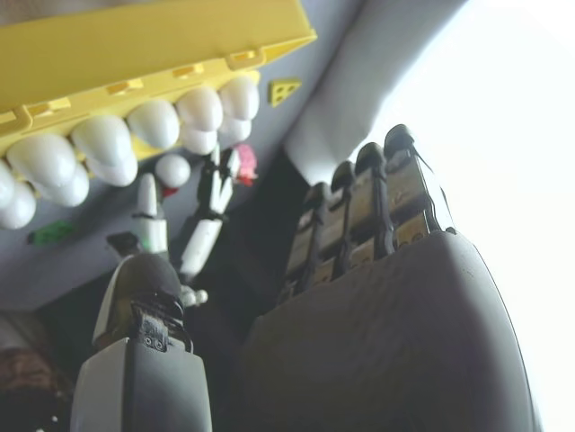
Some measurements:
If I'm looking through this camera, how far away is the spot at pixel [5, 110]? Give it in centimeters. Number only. 12.5
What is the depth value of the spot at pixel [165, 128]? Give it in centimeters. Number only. 25.4
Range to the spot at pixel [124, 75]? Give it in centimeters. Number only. 15.2
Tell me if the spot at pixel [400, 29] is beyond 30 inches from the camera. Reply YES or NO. NO
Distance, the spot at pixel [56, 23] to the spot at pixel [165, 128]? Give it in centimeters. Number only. 11.8
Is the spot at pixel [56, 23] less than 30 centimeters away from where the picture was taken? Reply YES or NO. YES
